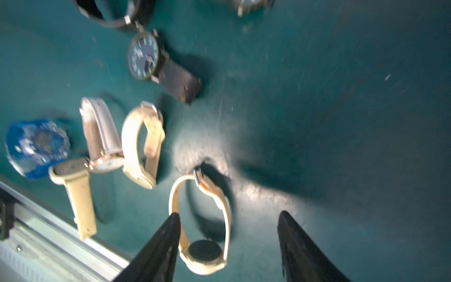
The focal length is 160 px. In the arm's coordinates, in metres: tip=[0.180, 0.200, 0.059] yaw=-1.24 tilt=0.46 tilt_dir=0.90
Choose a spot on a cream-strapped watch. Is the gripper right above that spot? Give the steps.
Cream-strapped watch: at (144, 114)
Going straight down, the gripper lands at: (240, 190)
Gap right in the picture ≈ -0.078 m
Gap up in the picture ≈ 0.064 m
Picture right, in the arm's axes = (cos(yaw), sin(yaw)) = (cos(-1.24), sin(-1.24)) = (0.325, -0.946)
Picture up, in the arm's axes = (-sin(yaw), cos(yaw)) = (0.946, 0.325)
Move = gap right × picture right + gap up × picture up = -0.078 × (0.325, -0.946) + 0.064 × (0.946, 0.325) = (0.035, 0.095) m
Goal = tip + move = (0.180, 0.200) + (0.035, 0.095) = (0.215, 0.295) m
Length of the move = √(0.035² + 0.095²) = 0.101 m
Lined up (within 0.02 m)? 0.101 ≥ 0.02, so no
